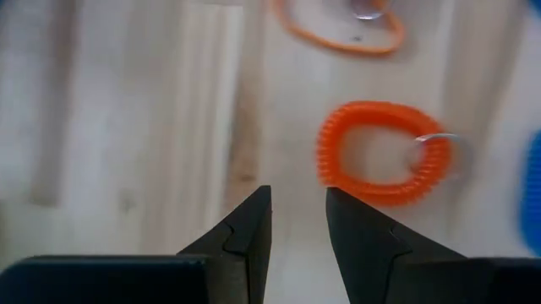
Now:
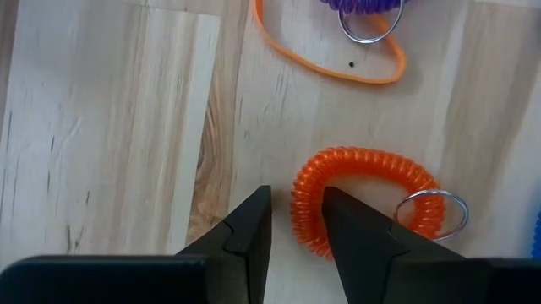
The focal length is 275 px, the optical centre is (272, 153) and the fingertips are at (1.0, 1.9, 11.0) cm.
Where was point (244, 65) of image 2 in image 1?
[266, 46]
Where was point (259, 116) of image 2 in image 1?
[281, 90]
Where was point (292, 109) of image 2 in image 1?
[307, 80]
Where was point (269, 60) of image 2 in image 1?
[288, 42]
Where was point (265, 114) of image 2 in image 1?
[286, 87]
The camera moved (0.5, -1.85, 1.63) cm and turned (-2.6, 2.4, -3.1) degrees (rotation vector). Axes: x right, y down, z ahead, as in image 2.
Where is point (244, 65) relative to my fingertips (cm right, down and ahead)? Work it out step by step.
Same point in image 1: (266, 46)
Lens distortion: small
Corrected for the turn = (266, 46) rotated by (2.6, -2.4, 3.1) degrees = (260, 31)
Shift in y = 31 - 65 = -34 px
Pixels from centre = 31 - 153 = -122 px
Depth = (focal length * move down - pixels from centre * move ahead) / shift = (275 * (-1.85) - (-122) * 1.63) / (-34) = (-508.75 - (-198.86)) / (-34) = -309.89 / (-34) = 9.1 cm
Right of the camera = (x - centre x) * depth / focal length = (244 - 272) * 9.1 / 275 = -0.9 cm
Down from the camera = (y - centre y) * depth / focal length = (65 - 153) * 9.1 / 275 = -2.9 cm
From the fingertips = (right, down, depth) - fingertips = (-0.9, -2.9, 9.1) - (1.0, 1.9, 11.0) = (-1.9, -4.8, -1.9) cm
Is that point where the fingertips would close? no
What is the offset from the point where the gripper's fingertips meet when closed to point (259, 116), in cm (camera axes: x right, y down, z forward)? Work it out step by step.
Same point in image 1: (281, 90)
Lens distortion: small
Corrected for the turn = (281, 90) rotated by (2.6, -2.4, 3.1) degrees = (273, 77)
Shift in y = 77 - 116 = -39 px
Pixels from centre = 77 - 153 = -76 px
Depth = (focal length * move down - pixels from centre * move ahead) / shift = (275 * (-1.85) - (-76) * 1.63) / (-39) = (-508.75 - (-123.88)) / (-39) = -384.87 / (-39) = 9.9 cm
Right of the camera = (x - centre x) * depth / focal length = (259 - 272) * 9.9 / 275 = -0.5 cm
Down from the camera = (y - centre y) * depth / focal length = (116 - 153) * 9.9 / 275 = -1.3 cm
From the fingertips = (right, down, depth) - fingertips = (-0.5, -1.3, 9.9) - (1.0, 1.9, 11.0) = (-1.5, -3.2, -1.1) cm
Is that point where the fingertips would close? no
